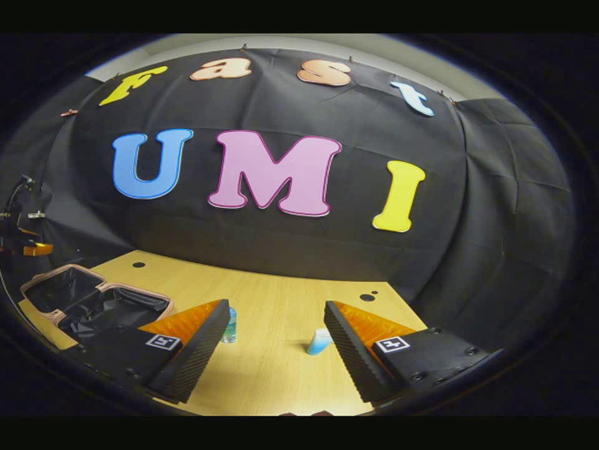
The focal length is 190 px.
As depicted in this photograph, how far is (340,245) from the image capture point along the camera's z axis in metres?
0.646

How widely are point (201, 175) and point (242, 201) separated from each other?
6.71 inches

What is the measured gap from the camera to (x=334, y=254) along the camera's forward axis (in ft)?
2.161

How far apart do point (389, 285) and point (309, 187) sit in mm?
588

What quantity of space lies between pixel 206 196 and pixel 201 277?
319mm

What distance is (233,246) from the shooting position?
0.622 metres

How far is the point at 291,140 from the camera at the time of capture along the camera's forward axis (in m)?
0.509

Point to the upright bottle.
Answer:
[231,327]

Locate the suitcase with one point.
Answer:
(93, 300)

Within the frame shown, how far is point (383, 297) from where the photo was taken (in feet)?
2.041

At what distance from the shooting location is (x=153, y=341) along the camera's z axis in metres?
0.050

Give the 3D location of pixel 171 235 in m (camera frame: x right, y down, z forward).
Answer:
(-0.473, 0.035, 0.588)

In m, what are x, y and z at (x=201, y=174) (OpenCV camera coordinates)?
(-0.300, -0.188, 0.519)

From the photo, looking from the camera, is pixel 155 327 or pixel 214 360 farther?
pixel 214 360

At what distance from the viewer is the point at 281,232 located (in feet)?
2.010

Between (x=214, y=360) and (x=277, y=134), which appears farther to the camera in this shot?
(x=277, y=134)

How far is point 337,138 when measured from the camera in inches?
20.33

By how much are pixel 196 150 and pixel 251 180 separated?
0.221 meters
